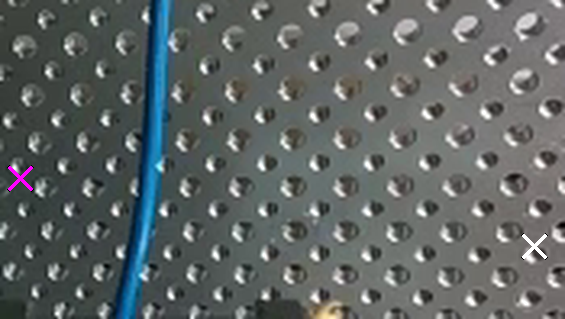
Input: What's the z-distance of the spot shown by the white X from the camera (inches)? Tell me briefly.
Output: Around 15 inches.
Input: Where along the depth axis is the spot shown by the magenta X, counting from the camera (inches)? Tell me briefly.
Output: 15 inches.
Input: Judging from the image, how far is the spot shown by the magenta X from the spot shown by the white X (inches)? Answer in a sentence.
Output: It comes to 8 inches.
